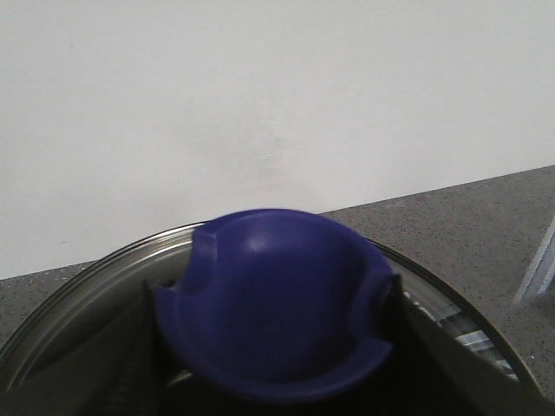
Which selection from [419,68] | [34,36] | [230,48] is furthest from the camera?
[419,68]

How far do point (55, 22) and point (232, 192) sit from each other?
0.189m

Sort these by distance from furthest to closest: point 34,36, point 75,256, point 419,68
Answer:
point 419,68
point 75,256
point 34,36

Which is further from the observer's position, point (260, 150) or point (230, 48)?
point (260, 150)

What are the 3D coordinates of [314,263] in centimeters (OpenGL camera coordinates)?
(1.1, -2.1, -12.4)

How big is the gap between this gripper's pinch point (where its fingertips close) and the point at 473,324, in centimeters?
8.8

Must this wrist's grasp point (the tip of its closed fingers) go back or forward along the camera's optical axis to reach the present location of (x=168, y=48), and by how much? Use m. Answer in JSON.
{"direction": "forward", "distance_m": 0.199}

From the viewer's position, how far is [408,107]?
424mm

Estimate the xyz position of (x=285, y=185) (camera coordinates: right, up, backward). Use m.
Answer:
(0.007, 0.006, -0.411)

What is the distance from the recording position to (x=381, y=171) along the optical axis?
1.485 feet

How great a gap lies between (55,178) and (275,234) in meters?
0.266

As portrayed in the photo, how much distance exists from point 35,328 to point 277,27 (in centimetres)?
27.6

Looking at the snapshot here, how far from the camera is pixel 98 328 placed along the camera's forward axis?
85mm

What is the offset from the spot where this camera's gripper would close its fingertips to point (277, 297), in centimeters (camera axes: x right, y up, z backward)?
(0.0, 0.4, 0.0)

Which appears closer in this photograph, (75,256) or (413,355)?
(413,355)

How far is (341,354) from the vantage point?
10.4cm

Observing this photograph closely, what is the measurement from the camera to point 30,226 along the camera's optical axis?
345 millimetres

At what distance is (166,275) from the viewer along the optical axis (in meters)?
0.176

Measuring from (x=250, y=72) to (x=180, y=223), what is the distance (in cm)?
14.7

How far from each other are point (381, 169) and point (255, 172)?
0.469ft

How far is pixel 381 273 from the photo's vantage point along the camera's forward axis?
0.111 metres

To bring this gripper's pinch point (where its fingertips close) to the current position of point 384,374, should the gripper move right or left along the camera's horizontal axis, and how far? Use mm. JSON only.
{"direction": "right", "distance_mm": 26}

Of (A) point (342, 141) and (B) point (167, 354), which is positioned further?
(A) point (342, 141)

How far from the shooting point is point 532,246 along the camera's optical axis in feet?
1.427

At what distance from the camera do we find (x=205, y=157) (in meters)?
0.365

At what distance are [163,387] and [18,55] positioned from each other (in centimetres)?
26.3

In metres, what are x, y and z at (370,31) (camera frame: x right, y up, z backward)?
(0.081, 0.139, -0.375)
